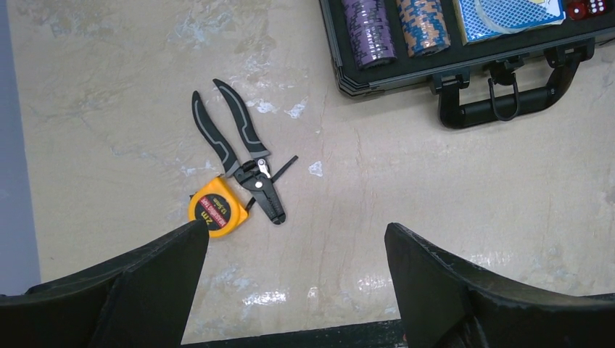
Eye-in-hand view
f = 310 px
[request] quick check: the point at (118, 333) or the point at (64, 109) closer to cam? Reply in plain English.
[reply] The nearer one is the point at (118, 333).
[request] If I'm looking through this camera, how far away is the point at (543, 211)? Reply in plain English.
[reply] Estimated at 13.6 in.
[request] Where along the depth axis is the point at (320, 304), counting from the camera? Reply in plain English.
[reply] Around 13.9 in.
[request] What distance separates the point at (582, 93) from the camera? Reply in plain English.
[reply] 13.6 in from the camera.
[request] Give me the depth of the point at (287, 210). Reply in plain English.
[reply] 14.0 in from the camera.
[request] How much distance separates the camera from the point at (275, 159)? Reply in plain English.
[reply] 14.0 in from the camera.
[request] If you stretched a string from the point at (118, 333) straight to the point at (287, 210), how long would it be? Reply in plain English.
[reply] About 10.9 in.
